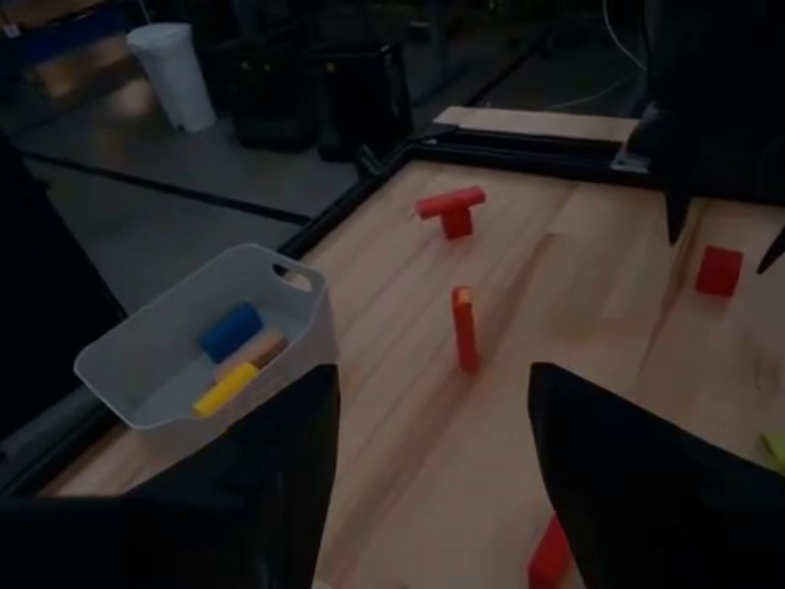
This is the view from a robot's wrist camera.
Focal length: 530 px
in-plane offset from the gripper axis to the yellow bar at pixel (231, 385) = 14.7 cm left / 16.8 cm down
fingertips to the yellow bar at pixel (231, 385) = 37.7 cm
